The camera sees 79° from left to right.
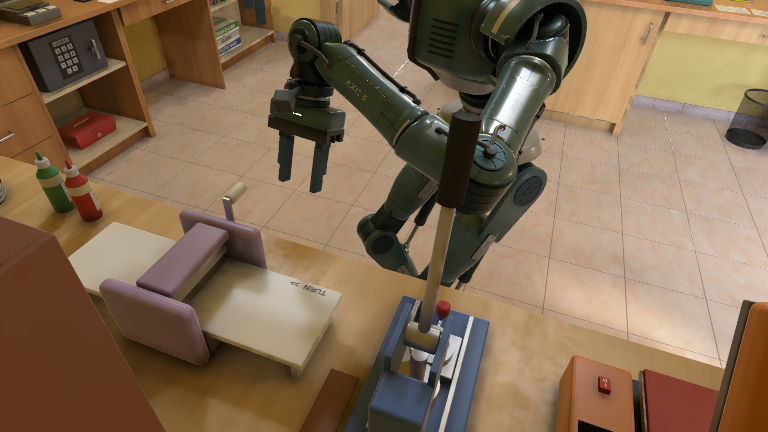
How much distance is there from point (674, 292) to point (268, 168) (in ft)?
6.499

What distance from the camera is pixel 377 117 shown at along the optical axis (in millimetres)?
610

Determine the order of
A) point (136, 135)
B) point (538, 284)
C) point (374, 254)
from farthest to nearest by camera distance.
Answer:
point (136, 135), point (538, 284), point (374, 254)

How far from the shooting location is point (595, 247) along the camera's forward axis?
2.102 meters

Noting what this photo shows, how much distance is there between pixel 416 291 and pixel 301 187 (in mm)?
1635

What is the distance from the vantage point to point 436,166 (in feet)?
1.897

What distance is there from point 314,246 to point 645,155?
2.031m

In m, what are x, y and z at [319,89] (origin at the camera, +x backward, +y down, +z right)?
(-0.662, -0.181, -0.092)

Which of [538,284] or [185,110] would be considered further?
[185,110]

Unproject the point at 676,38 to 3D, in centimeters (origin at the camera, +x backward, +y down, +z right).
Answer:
(-292.3, -111.9, 184.4)

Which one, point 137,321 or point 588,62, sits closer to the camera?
point 137,321

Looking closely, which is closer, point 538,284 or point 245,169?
point 538,284

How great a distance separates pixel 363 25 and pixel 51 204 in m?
3.738

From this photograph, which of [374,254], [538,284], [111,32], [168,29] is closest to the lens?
[374,254]

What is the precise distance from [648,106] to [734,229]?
1.282 meters

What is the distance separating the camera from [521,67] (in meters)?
0.679

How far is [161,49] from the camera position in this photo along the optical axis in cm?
314.0

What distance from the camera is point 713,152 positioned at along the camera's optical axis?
2.788m

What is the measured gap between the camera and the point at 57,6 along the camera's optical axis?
2.083 metres

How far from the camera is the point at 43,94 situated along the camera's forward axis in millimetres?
2057

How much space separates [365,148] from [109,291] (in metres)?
2.102

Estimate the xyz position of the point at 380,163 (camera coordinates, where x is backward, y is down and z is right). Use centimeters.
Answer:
(-255.1, -28.9, -1.9)

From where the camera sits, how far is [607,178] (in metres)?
2.530
